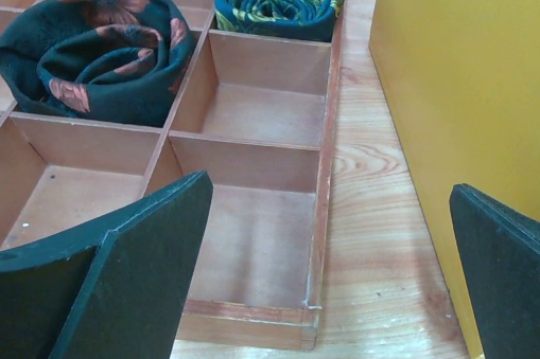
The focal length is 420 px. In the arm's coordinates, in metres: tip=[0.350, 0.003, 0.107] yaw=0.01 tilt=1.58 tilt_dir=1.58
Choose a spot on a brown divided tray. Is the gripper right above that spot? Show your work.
Brown divided tray: at (251, 121)
Spot straight below the gripper: (323, 247)
Error right in the image ≈ -0.051 m
Error up in the image ≈ 0.110 m
Image right, in the arm's axes = (cos(yaw), sin(yaw)) = (cos(0.01), sin(0.01)) = (1.000, 0.010)
Image up, in the arm's axes = (-sin(yaw), cos(yaw)) = (-0.010, 1.000)
Move = error right * image right + error up * image up = -0.051 * (1.000, 0.010) + 0.110 * (-0.010, 1.000) = (-0.052, 0.109) m
New position = tip + move = (0.350, 0.003) + (-0.052, 0.109) = (0.298, 0.112) m
Distance to move = sqrt((-0.052)^2 + 0.109^2) = 0.121 m
Lined up (within 0.02 m)? 0.121 >= 0.02, so no
